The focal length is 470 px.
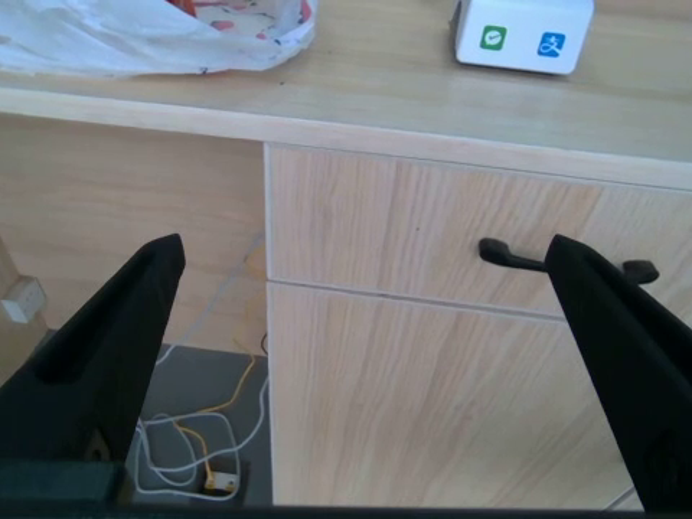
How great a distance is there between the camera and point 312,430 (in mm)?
553

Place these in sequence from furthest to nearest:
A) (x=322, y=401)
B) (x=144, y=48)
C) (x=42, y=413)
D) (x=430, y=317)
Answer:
(x=322, y=401) → (x=430, y=317) → (x=144, y=48) → (x=42, y=413)

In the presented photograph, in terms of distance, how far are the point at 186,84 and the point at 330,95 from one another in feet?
0.332

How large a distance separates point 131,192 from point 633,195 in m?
0.880

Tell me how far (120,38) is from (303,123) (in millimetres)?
127

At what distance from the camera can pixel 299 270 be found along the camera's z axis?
1.232 feet

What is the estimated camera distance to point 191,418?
1108 millimetres

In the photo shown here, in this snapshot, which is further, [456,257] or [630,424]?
[456,257]

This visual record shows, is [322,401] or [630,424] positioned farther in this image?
[322,401]

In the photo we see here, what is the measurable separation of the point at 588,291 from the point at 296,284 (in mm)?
290

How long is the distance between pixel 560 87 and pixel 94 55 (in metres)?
0.333

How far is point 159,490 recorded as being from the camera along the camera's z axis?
101.1cm

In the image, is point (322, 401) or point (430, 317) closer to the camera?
point (430, 317)

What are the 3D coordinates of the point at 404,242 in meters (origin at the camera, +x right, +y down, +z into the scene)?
(0.042, -0.012, 0.349)

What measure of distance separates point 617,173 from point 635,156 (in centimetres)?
1.4

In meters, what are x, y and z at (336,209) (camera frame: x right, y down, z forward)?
(-0.007, -0.035, 0.338)

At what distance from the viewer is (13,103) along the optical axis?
323 mm

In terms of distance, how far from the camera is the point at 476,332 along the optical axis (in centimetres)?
40.7

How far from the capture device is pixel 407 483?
0.627 m

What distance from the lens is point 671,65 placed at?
15.16 inches

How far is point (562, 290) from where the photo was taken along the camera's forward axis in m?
0.127

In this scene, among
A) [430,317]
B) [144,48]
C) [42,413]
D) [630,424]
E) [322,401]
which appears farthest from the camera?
[322,401]

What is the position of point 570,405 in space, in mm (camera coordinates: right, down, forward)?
(221, 145, 471)
